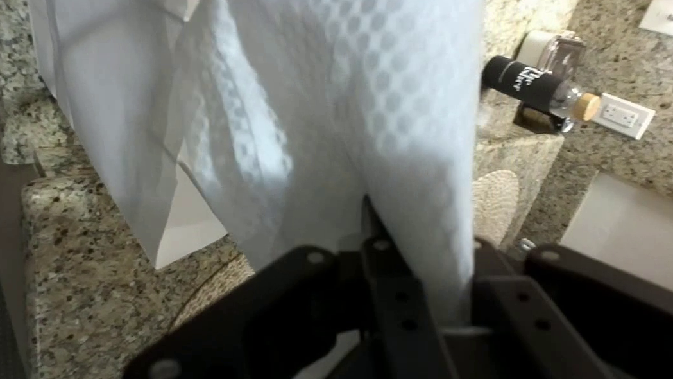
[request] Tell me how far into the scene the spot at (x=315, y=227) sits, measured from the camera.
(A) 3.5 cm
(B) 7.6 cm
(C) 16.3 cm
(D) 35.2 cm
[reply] C
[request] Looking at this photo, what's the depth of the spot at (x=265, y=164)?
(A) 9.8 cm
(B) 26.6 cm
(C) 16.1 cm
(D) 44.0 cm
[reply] C
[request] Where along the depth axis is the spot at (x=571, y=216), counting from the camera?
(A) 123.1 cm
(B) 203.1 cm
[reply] A
